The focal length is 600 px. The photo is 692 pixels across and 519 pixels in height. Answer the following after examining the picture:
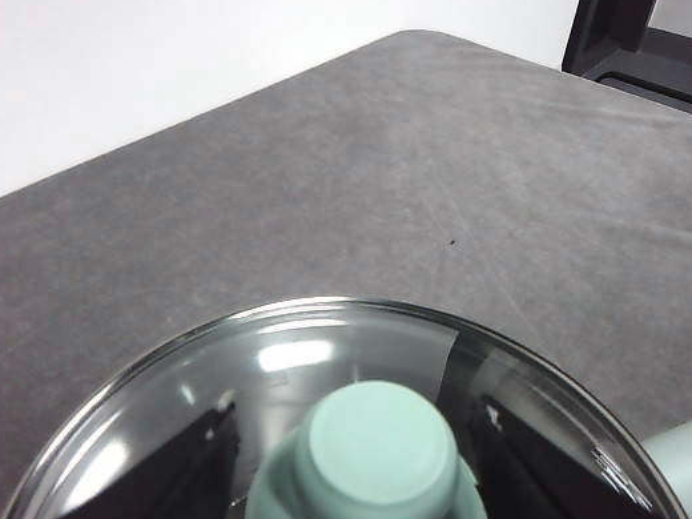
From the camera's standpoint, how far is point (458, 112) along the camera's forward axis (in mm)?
621

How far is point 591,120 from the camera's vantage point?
24.40 inches

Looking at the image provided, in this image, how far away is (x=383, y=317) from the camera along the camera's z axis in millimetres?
196

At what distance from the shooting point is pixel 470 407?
18.3cm

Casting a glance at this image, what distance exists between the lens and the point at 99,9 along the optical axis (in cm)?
46.9

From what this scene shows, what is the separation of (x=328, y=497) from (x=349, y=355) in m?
0.092

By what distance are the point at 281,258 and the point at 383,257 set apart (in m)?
0.074

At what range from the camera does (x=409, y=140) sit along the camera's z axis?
0.572 m

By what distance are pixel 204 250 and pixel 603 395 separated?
27.8 centimetres

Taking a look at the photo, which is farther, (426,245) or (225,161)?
(225,161)

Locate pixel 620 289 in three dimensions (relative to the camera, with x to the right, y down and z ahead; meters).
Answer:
(0.193, 0.021, 0.424)

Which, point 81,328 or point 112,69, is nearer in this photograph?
point 81,328

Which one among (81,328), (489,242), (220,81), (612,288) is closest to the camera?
(81,328)

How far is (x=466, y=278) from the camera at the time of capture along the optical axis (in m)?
0.424

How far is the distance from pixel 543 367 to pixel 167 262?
1.002ft

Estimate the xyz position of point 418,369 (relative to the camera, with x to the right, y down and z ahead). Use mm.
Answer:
(23, 35, 191)

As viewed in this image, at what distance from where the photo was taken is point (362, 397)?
115 millimetres

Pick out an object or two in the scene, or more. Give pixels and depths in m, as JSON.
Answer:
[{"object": "smooth matt mint knob", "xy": [371, 483], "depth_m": 0.101}]
